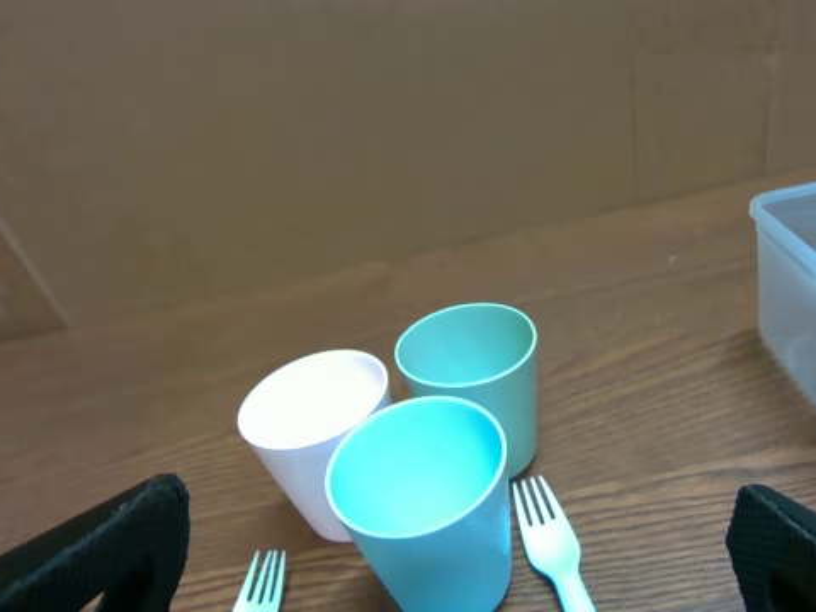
**Left or right: where is the cup seen at x=310, y=402 relative to the jaws?**
left

**What depth does the camera see the cup seen at x=310, y=402 at? A rough figure will do. Don't use digits.**
thirty centimetres

